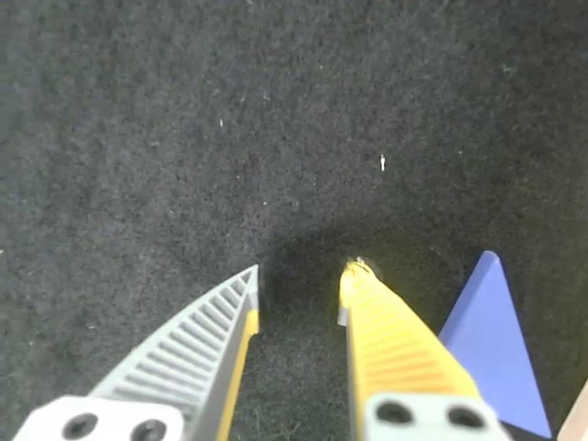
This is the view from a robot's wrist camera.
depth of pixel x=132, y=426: 68 millimetres
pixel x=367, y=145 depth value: 121 millimetres
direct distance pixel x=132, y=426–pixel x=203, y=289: 63 millimetres
